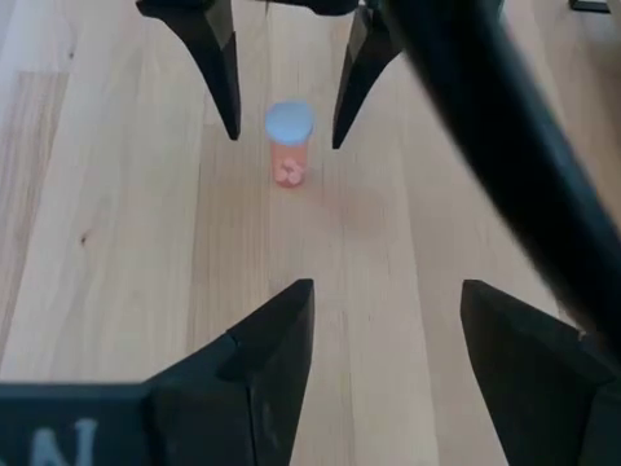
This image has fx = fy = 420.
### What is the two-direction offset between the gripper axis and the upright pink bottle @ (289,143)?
4.2 cm to the left, 2.1 cm up

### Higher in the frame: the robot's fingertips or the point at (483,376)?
The robot's fingertips

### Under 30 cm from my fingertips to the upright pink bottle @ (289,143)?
Yep

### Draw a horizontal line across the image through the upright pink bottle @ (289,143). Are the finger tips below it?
Yep

